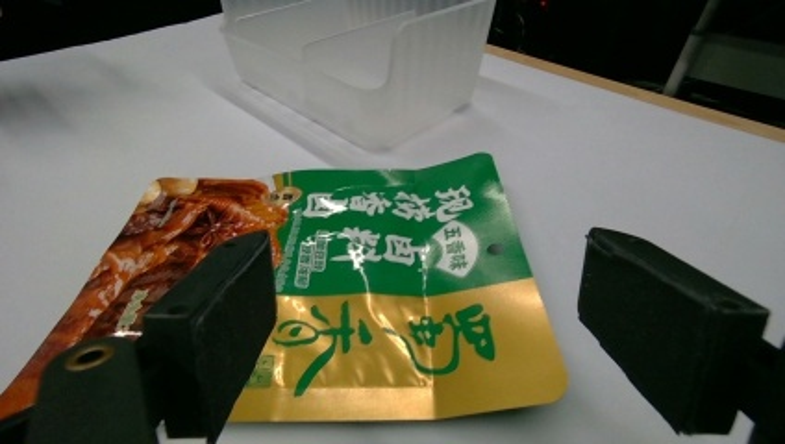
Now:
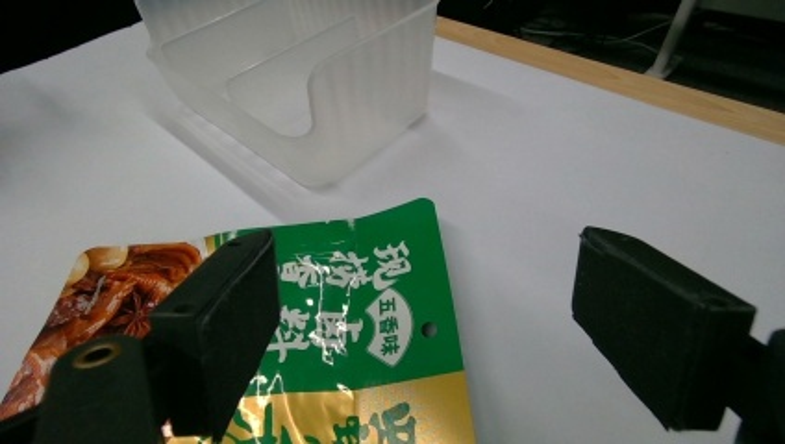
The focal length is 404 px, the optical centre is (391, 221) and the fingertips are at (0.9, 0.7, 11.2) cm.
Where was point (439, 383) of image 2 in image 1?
[509, 289]
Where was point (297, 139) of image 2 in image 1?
[369, 93]
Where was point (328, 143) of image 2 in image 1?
[395, 102]
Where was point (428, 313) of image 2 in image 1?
[493, 237]
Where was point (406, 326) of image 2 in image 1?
[472, 247]
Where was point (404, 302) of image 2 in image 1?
[469, 230]
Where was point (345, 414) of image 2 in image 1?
[419, 314]
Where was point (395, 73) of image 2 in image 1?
[453, 53]
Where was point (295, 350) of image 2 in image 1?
[368, 261]
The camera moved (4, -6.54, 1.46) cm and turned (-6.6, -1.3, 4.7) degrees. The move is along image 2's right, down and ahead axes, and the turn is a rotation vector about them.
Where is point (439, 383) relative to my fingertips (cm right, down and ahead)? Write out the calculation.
In image 1: (509, 289)
Lens distortion: small
Without the rotation = (509, 289) rotated by (6.6, 1.3, -4.7) degrees = (521, 232)
Shift in y = 232 - 383 = -151 px
Pixels from centre = 232 - 221 = 11 px
Depth = (focal length · move down - pixels from centre · move ahead) / shift = (404 · (-6.54) - 11 · 1.46) / (-151) = (-2642.16 - 16.06) / (-151) = -2658.22 / (-151) = 17.6 cm
Right of the camera = (x - centre x) · depth / focal length = (439 - 391) · 17.6 / 404 = 2.1 cm
Down from the camera = (y - centre y) · depth / focal length = (383 - 221) · 17.6 / 404 = 7.1 cm
Offset = (right, down, depth) - fingertips = (2.1, 7.1, 17.6) - (0.9, 0.7, 11.2) = (1.2, 6.4, 6.4) cm
Is that point where the fingertips would close? no
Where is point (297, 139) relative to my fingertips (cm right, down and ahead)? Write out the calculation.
In image 1: (369, 93)
Lens distortion: small
Without the rotation = (369, 93) rotated by (6.6, 1.3, -4.7) degrees = (365, 42)
Shift in y = 42 - 139 = -97 px
Pixels from centre = 42 - 221 = -179 px
Depth = (focal length · move down - pixels from centre · move ahead) / shift = (404 · (-6.54) - (-179) · 1.46) / (-97) = (-2642.16 - (-261.34)) / (-97) = -2380.82 / (-97) = 24.5 cm
Right of the camera = (x - centre x) · depth / focal length = (297 - 391) · 24.5 / 404 = -5.7 cm
Down from the camera = (y - centre y) · depth / focal length = (139 - 221) · 24.5 / 404 = -5.0 cm
Offset = (right, down, depth) - fingertips = (-5.7, -5.0, 24.5) - (0.9, 0.7, 11.2) = (-6.6, -5.7, 13.3) cm
Is that point where the fingertips would close? no
